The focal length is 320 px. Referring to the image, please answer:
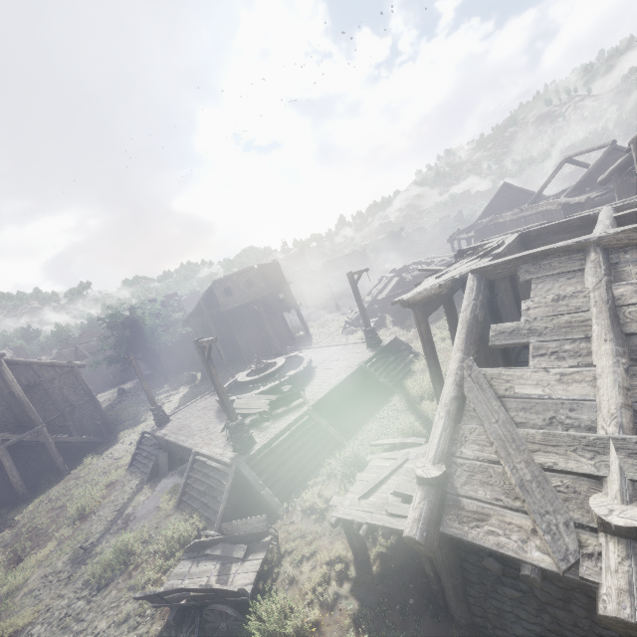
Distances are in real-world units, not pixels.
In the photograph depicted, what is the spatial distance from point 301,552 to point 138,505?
9992 millimetres

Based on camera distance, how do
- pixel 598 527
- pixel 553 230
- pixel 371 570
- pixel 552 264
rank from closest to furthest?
1. pixel 598 527
2. pixel 552 264
3. pixel 371 570
4. pixel 553 230

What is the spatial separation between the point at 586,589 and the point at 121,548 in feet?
44.9

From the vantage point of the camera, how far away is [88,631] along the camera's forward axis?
9023 mm

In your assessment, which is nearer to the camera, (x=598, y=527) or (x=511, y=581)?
(x=598, y=527)

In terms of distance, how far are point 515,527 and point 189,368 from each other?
46.4 meters

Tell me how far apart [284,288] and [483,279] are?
27.9 m

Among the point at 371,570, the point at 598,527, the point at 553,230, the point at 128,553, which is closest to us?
the point at 598,527

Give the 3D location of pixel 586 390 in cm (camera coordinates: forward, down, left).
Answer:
(512, 116, -432)

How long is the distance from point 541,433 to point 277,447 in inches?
382

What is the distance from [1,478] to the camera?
21.0 m

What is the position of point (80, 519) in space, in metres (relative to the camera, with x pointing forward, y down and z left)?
(15.42, 9.71, 11.54)

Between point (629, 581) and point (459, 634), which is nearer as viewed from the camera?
point (629, 581)

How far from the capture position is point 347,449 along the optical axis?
12.2m

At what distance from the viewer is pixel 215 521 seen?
1123 cm

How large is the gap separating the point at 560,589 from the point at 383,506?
3.46 meters

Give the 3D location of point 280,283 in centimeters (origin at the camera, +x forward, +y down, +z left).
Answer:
(3484, -387, 419)

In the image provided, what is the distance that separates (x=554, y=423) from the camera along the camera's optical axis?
511cm

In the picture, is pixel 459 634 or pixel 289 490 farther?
pixel 289 490

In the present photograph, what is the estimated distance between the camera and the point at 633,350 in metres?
5.10

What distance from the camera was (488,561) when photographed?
5.26 metres

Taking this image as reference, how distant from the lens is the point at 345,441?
12266mm

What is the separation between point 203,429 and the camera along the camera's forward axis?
653 inches
